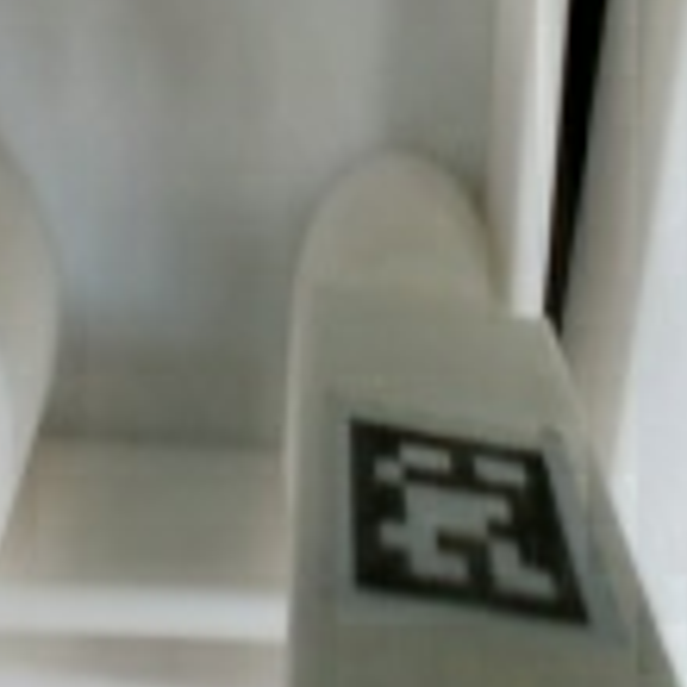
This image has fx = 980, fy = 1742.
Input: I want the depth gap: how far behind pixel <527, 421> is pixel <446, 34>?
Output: 1.6 inches.
